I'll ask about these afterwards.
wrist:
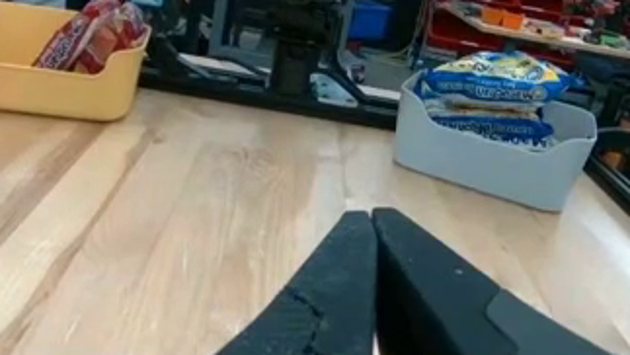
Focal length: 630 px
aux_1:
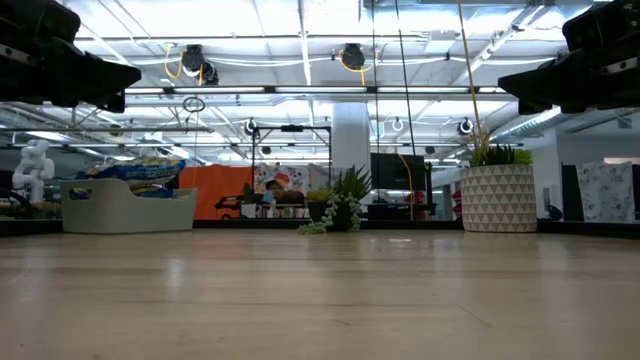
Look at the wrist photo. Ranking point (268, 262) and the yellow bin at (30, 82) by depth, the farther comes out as the yellow bin at (30, 82).
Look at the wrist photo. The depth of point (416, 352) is 0.078 meters.
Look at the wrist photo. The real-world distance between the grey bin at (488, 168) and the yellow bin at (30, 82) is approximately 0.443 meters.
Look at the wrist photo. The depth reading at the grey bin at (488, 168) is 0.616 meters.
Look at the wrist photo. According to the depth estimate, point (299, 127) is 0.706 meters from the camera.
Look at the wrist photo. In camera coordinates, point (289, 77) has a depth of 0.741 meters.
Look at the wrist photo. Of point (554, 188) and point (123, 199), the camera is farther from point (554, 188).
